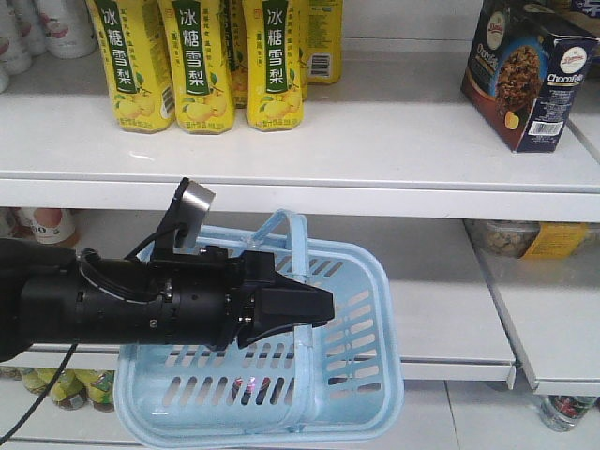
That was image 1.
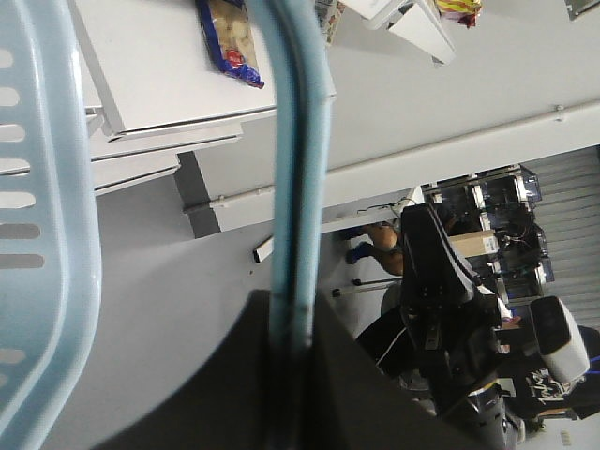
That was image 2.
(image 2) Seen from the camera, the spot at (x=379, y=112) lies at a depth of 1.293 m.
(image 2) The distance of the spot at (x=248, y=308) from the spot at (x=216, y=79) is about 0.615 m.
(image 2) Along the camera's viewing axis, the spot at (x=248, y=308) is 0.101 m out.
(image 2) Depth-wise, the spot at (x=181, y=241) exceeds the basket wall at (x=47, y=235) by 1.319 m.
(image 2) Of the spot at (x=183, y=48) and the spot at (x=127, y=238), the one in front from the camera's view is the spot at (x=183, y=48).
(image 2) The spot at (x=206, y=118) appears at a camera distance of 0.628 m.
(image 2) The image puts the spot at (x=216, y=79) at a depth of 0.673 m.
